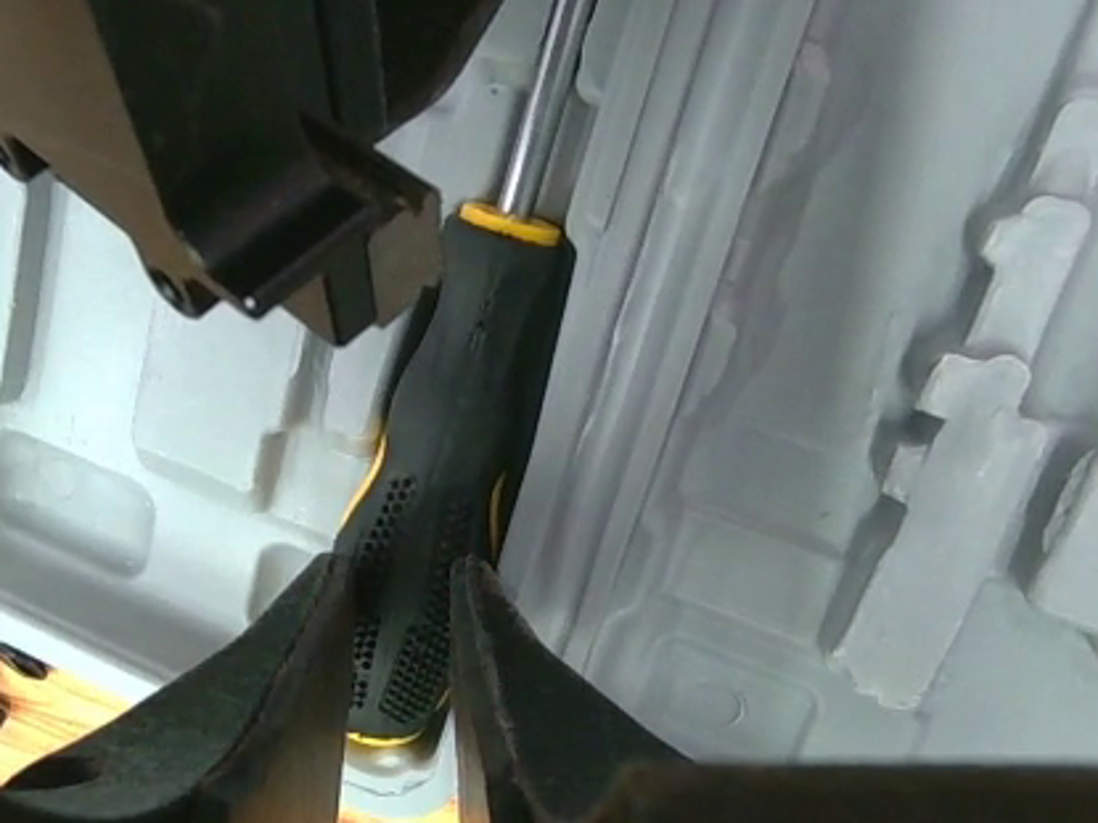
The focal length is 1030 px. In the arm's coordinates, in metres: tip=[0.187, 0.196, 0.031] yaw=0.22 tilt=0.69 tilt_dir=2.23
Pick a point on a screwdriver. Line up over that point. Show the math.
Screwdriver: pixel (435, 498)
Spot straight below the gripper: (408, 580)
Gap right in the image ≈ 0.004 m
Gap up in the image ≈ 0.012 m
Image right, in the arm's axes = (cos(yaw), sin(yaw)) = (cos(0.22), sin(0.22)) = (0.976, 0.218)
Image up, in the arm's axes = (-sin(yaw), cos(yaw)) = (-0.218, 0.976)
Move = gap right × image right + gap up × image up = 0.004 × (0.976, 0.218) + 0.012 × (-0.218, 0.976) = (0.001, 0.013) m
Target = tip + move = (0.187, 0.196) + (0.001, 0.013) = (0.188, 0.209) m
Distance to move = √(0.001² + 0.013²) = 0.013 m
Lined up already (within 0.02 m)? 0.013 < 0.02, so yes
